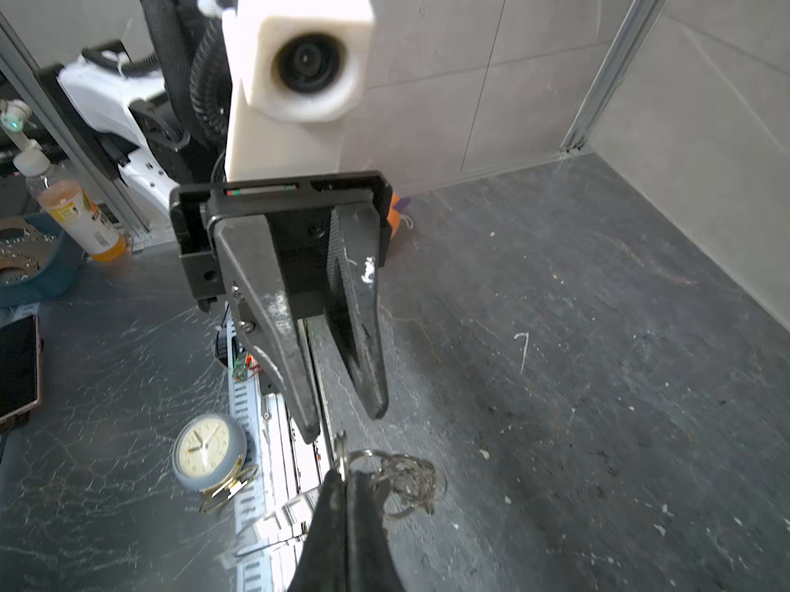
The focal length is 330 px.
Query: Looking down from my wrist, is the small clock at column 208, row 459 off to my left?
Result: yes
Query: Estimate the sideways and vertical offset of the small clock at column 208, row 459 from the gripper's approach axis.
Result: The in-plane displacement from the gripper axis to the small clock at column 208, row 459 amounts to 165 mm to the left and 262 mm down.
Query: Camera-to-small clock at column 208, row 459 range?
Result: Seen from the camera, the small clock at column 208, row 459 lies at a depth of 406 mm.
